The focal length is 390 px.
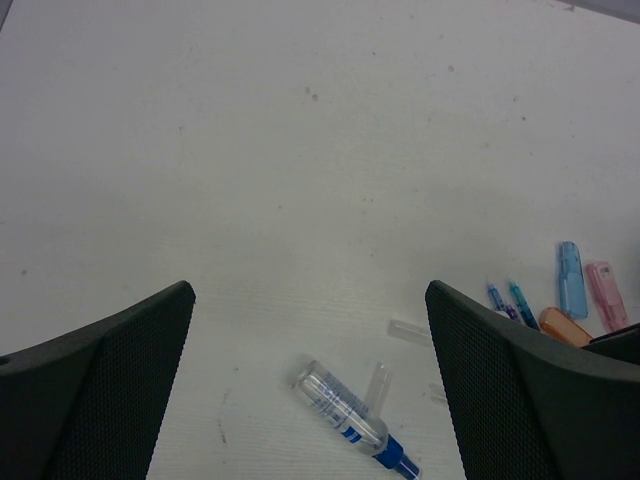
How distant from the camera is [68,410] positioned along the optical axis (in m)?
0.077

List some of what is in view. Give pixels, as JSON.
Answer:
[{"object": "clear blue-capped tube", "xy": [346, 416]}]

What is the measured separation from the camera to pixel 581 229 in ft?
1.478

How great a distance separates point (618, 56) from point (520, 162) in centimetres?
25.9

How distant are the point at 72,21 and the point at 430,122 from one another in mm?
385

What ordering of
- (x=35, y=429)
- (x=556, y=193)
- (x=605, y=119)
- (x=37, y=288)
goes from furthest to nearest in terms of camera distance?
(x=605, y=119) → (x=556, y=193) → (x=37, y=288) → (x=35, y=429)

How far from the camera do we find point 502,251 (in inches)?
16.55

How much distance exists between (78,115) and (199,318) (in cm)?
22.2

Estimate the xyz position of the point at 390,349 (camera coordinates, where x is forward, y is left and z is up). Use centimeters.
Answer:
(36.7, -6.1, -10.0)

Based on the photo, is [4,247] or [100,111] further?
[100,111]

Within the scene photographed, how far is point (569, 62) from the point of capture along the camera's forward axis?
517 mm

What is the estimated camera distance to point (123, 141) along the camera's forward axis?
1.191 feet

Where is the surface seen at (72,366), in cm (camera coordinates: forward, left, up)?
(7.8, 5.2, -2.5)

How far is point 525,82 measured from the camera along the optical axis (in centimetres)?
49.0

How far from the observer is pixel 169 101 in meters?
0.383

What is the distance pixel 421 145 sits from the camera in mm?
432

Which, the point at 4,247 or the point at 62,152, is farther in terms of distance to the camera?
the point at 62,152

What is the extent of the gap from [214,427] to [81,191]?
0.236 meters
